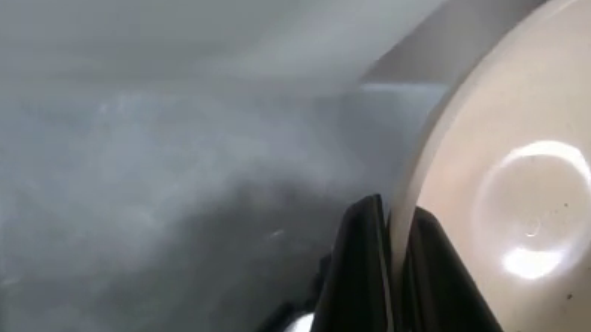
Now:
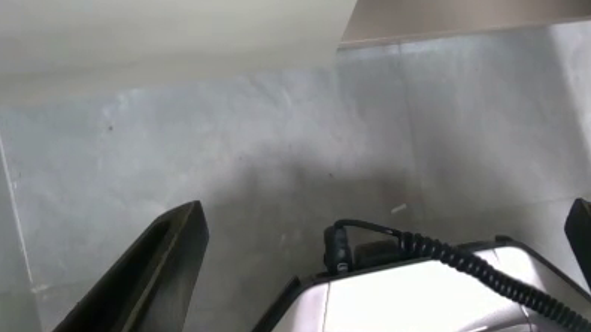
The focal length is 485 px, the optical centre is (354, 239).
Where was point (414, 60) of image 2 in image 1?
[411, 100]
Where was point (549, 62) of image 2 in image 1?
hidden
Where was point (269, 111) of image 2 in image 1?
[268, 131]
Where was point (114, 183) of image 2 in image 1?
[102, 183]
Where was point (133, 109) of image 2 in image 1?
[132, 112]
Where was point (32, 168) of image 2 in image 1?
[17, 158]
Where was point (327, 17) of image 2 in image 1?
[351, 62]
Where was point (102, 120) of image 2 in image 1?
[98, 119]
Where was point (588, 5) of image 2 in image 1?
hidden
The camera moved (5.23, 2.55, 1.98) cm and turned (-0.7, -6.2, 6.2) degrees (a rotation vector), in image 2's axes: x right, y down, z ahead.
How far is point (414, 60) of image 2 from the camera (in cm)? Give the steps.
Same point in image 1: (411, 100)
Lens distortion: small
Corrected for the turn = (411, 100) rotated by (0.7, 6.2, -6.2) degrees = (449, 83)
Shift in x = 449 − 414 = 35 px
Pixels from centre = 449 − 354 = 95 px
Depth = (focal length × move right − pixels from centre × move ahead) / shift = (485 × 5.23 − 95 × 1.98) / 35 = (2536.55 − 188.1) / 35 = 2348.45 / 35 = 67.1 cm
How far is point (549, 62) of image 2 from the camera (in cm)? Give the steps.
Same point in image 1: hidden, so can't triangulate
Depth ≈ 69.4 cm
